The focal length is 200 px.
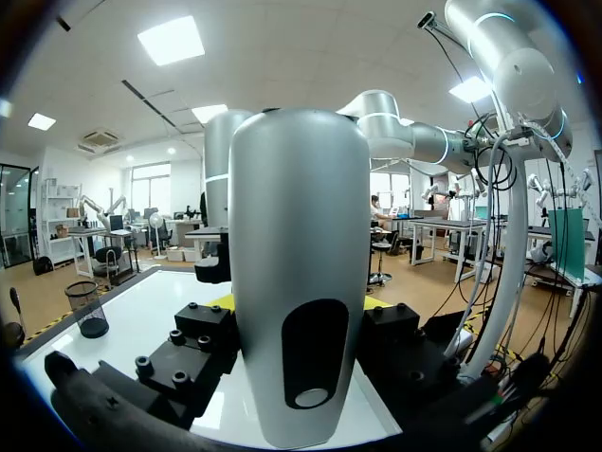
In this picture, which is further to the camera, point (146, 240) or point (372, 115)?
point (146, 240)

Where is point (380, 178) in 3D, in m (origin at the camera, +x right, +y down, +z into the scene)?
(2.053, -1.212, 4.784)

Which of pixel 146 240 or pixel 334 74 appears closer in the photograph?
pixel 334 74

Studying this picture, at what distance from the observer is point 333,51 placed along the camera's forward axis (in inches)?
58.33

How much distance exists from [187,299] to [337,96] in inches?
119.47

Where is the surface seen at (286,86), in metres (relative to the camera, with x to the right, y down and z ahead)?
(-0.189, -1.871, 2.222)

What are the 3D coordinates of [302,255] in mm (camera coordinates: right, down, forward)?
(1, 10, 65)

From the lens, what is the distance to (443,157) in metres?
0.464

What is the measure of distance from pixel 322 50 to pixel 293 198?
7.544 feet

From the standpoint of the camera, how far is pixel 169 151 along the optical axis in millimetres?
3937

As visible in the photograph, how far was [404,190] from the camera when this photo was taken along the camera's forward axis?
14.876 feet

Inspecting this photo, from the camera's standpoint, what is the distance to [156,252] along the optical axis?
3.849 meters

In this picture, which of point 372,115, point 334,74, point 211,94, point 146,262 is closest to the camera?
point 372,115

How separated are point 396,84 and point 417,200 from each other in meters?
3.709

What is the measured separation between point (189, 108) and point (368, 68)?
104.31 inches

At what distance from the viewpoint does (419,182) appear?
16.030ft

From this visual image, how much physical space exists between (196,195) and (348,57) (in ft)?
15.696

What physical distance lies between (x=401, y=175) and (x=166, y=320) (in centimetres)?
560.1

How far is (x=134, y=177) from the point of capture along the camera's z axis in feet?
14.840

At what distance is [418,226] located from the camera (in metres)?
2.924

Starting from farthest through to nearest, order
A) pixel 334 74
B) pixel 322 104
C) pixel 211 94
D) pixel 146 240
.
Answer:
pixel 146 240, pixel 322 104, pixel 211 94, pixel 334 74

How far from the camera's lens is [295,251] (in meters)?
0.064
